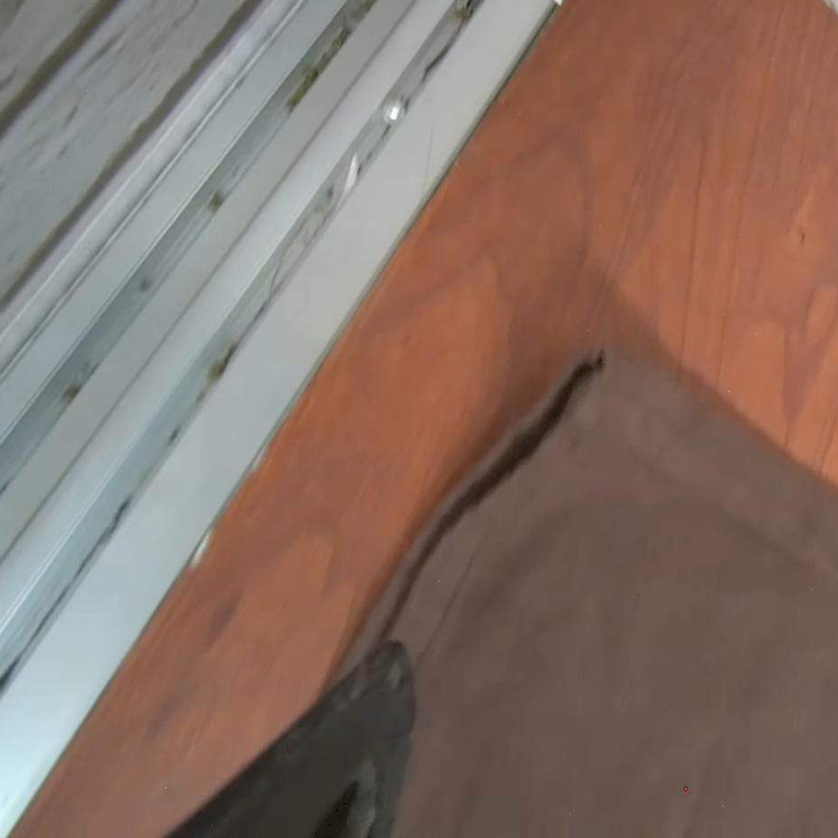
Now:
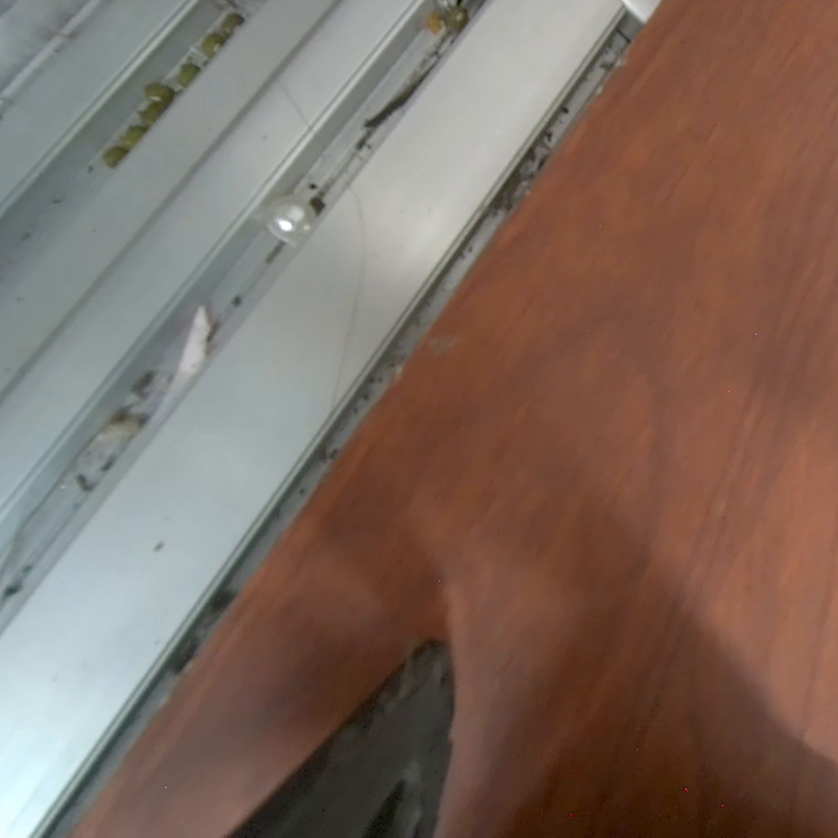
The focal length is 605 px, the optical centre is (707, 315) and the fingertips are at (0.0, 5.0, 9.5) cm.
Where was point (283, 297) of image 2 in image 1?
[391, 151]
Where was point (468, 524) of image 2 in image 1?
[493, 232]
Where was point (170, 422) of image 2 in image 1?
[344, 209]
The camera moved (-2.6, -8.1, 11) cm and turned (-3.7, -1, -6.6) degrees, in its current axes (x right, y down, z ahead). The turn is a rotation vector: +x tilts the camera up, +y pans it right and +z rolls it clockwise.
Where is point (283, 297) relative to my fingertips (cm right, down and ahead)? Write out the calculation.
Same point in image 1: (391, 151)
Lens distortion: small, but non-square pixels can throw off triangulation
Estimated depth: about 11.0 cm
Right of the camera = (x - centre x) * depth / focal length = (283 - 707) * 11.0 / 605 = -7.7 cm
Down from the camera = (y - centre y) * depth / focal length = (297 - 315) * 11.0 / 605 = -0.3 cm
From the fingertips = (right, down, depth) - fingertips = (-7.7, -0.3, 11.0) - (0.0, 5.0, 9.5) = (-7.7, -5.3, 1.5) cm
Would closing now pinch that exact spot? no
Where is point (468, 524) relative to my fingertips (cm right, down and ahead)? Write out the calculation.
Same point in image 1: (493, 232)
Lens distortion: small
Without the rotation = (493, 232) rotated by (3.7, 1, 6.6) degrees = (515, 169)
Disparity in y = 169 - 524 = -355 px
Pixels from centre = 169 - 315 = -146 px
Depth = (focal length * move down - pixels from centre * move ahead) / disparity = (605 * (-8.1) - (-146) * 11) / (-355) = (-4900.5 - (-1606)) / (-355) = -3294.5 / (-355) = 9.3 cm
Right of the camera: about -3.7 cm
Down from the camera: about 3.0 cm
From the fingertips = (right, down, depth) - fingertips = (-3.7, 3.0, 9.3) - (0.0, 5.0, 9.5) = (-3.7, -2.0, -0.2) cm
Would closing now pinch that exact spot? no
